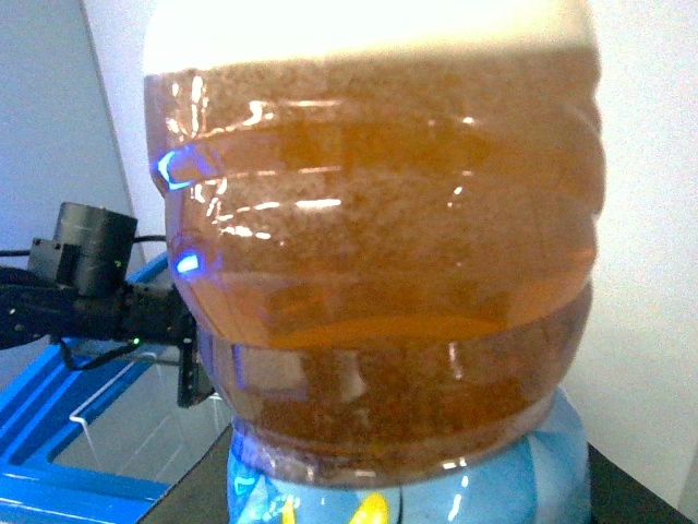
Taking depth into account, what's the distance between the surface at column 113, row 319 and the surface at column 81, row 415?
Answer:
The distance from the surface at column 113, row 319 to the surface at column 81, row 415 is 294 mm.
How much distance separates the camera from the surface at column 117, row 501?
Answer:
Relative to the camera, the surface at column 117, row 501 sits at a depth of 387 mm.
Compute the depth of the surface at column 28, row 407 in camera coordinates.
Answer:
The surface at column 28, row 407 lies at roughly 500 mm from the camera.
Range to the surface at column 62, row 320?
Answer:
The camera is separated from the surface at column 62, row 320 by 325 mm.
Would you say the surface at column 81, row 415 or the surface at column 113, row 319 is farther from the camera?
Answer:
Given the surface at column 81, row 415 and the surface at column 113, row 319, the farther one from the lens is the surface at column 81, row 415.
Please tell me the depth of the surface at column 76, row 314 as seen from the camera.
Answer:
The surface at column 76, row 314 sits 330 mm from the camera.
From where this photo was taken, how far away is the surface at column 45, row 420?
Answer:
The picture puts the surface at column 45, row 420 at a depth of 511 mm.
